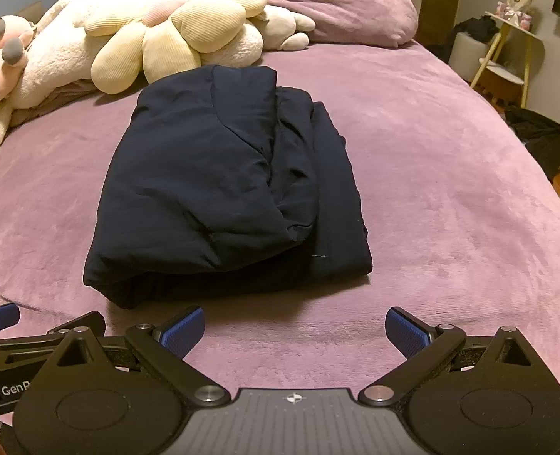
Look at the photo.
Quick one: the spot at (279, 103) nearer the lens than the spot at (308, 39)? Yes
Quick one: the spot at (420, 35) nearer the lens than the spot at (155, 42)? No
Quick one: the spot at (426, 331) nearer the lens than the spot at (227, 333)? Yes
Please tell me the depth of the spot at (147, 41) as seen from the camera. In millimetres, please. 548mm
